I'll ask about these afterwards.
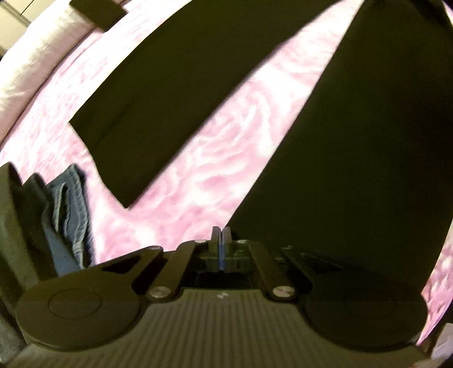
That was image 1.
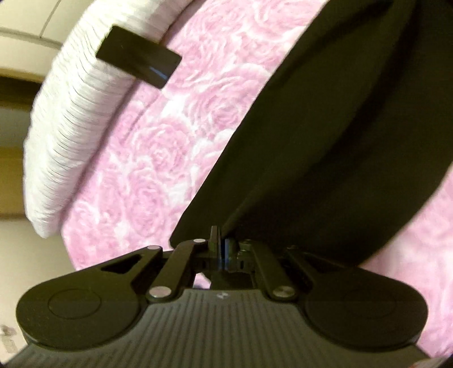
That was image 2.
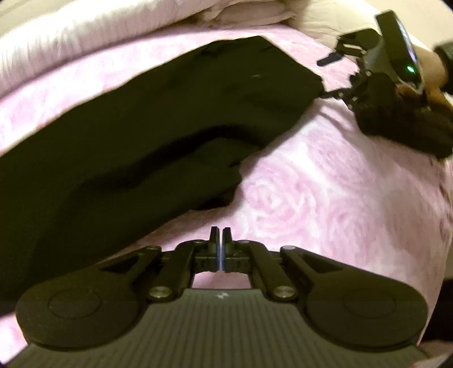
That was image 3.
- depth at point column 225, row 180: 0.211m
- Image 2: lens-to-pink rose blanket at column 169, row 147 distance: 0.332m
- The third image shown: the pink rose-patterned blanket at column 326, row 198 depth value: 0.244m
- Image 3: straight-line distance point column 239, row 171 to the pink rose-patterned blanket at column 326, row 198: 0.118m
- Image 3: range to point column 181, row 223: 0.200m
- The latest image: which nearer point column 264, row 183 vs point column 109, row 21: Point column 264, row 183
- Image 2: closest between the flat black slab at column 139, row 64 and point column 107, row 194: The flat black slab at column 139, row 64
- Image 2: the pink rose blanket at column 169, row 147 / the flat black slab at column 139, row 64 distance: 0.173m
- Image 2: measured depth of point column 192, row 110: 0.309m
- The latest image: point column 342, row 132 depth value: 0.305m
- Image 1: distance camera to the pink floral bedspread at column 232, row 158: 0.200m
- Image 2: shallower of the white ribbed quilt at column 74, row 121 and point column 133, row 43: Point column 133, row 43
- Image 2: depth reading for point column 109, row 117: 0.405m
